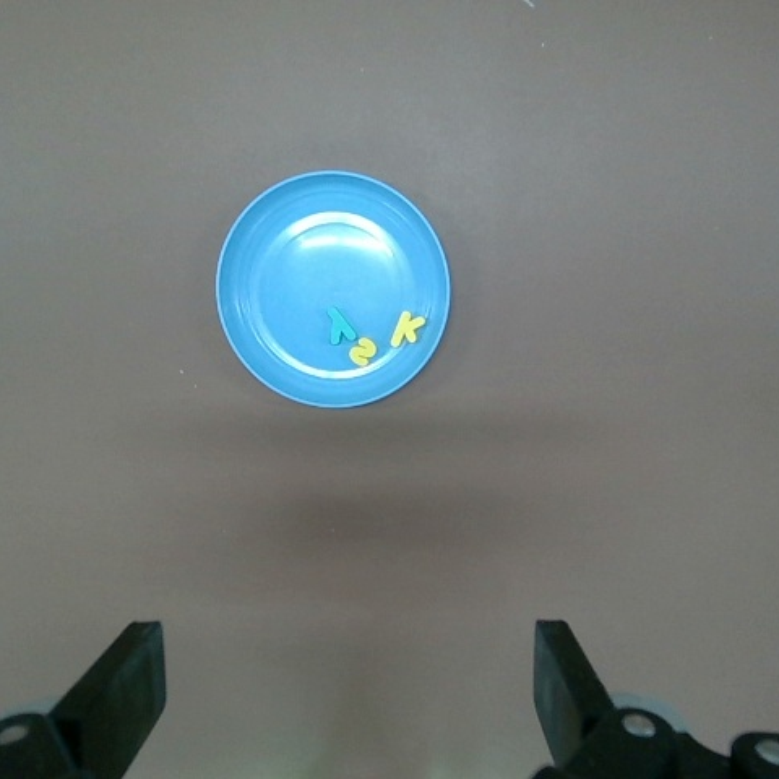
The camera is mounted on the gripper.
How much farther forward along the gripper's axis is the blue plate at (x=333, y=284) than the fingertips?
Close to 397 mm.
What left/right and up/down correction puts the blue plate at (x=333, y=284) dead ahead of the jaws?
Move 41 mm to the left and 125 mm up to align with the blue plate at (x=333, y=284).
